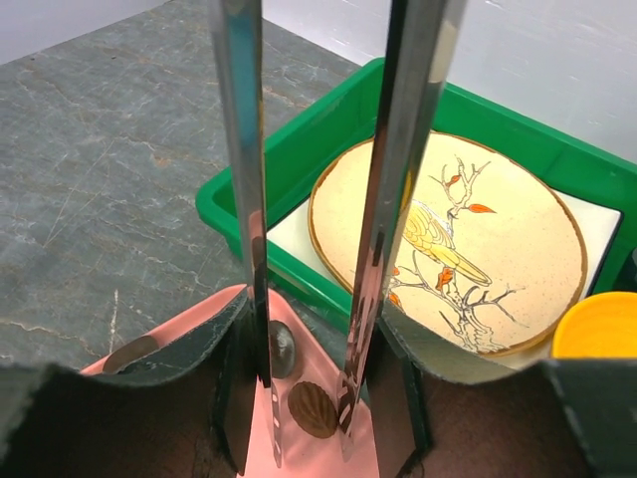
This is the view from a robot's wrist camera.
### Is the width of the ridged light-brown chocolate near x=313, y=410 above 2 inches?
No

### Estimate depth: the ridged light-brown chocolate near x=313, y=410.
22.9 centimeters

